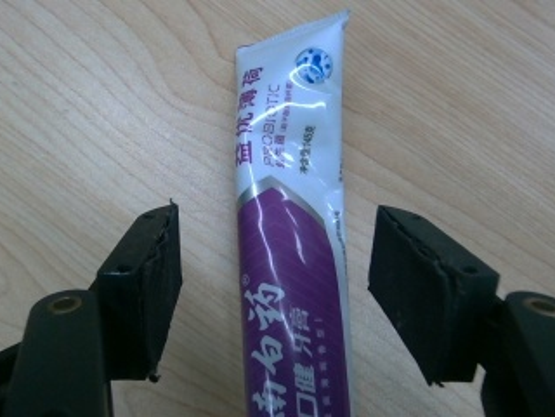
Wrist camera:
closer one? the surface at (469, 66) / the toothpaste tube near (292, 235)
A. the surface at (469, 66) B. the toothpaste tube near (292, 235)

B.

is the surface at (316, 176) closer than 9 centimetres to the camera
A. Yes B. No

B.

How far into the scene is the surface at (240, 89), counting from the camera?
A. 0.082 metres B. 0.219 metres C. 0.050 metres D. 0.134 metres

D.

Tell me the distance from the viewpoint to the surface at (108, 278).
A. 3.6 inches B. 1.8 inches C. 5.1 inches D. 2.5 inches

D.

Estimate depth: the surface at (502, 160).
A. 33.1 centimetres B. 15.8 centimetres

B.

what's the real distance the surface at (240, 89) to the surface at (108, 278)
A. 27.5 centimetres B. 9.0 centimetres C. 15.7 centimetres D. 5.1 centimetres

B.

